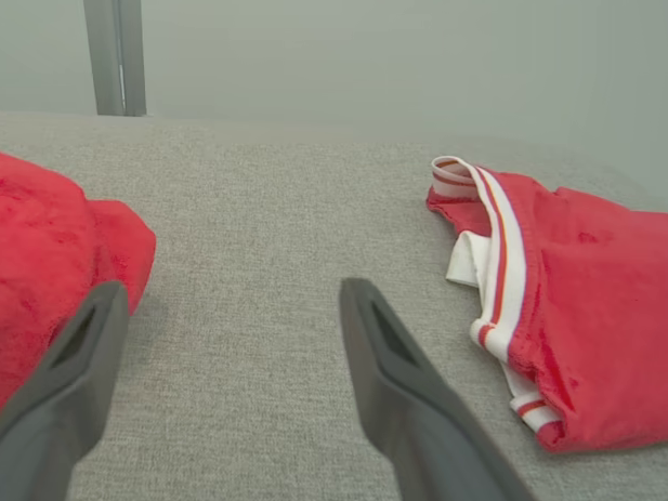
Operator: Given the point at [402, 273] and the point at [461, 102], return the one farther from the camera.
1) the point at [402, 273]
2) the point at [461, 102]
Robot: 2)
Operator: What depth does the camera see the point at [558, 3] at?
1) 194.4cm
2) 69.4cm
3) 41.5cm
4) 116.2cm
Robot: 2)
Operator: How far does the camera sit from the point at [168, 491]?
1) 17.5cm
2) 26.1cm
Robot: 1)
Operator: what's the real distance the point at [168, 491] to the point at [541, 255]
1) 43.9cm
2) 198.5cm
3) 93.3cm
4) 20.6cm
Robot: 4)
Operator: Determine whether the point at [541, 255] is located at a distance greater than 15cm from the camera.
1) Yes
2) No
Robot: 1)
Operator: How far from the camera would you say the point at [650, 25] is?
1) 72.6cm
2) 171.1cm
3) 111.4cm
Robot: 1)
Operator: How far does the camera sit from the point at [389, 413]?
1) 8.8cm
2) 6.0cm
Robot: 1)
